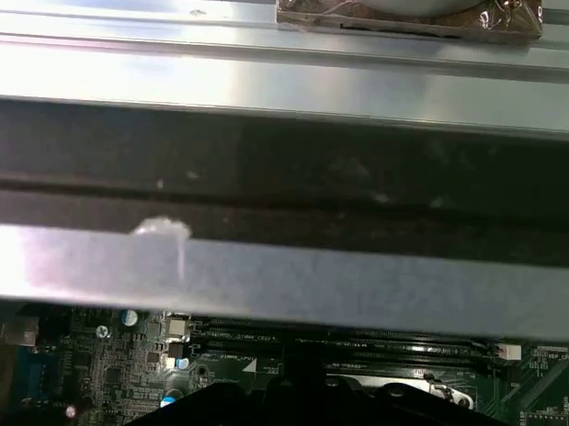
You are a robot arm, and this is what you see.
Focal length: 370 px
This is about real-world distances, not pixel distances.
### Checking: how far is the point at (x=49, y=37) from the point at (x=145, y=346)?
7 inches

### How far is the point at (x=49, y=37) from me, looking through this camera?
8 inches

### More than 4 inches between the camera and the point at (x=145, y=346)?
yes

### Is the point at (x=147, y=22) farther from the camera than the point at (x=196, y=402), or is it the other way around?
the point at (x=147, y=22)

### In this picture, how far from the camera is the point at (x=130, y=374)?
7 inches

